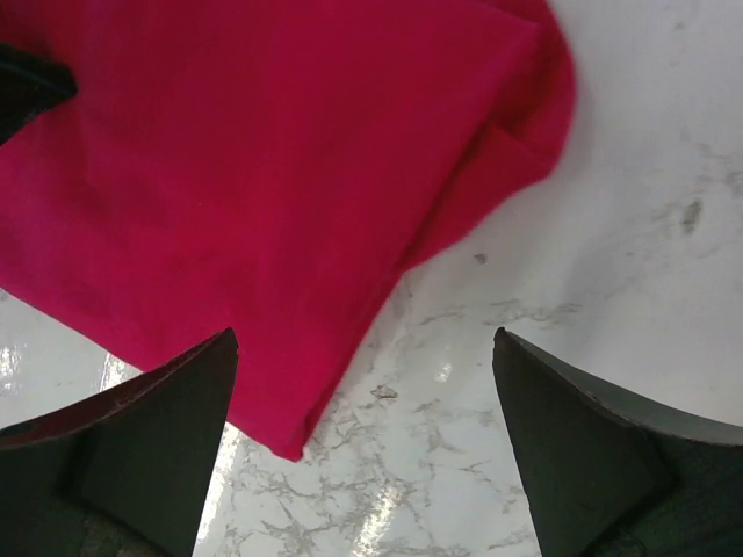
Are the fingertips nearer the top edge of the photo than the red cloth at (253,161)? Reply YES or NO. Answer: NO.
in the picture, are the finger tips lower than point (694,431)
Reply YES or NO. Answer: NO.
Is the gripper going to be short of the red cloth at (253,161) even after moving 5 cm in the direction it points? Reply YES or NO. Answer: YES
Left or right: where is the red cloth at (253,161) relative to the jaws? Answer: Relative to the end effector, the red cloth at (253,161) falls on the left.
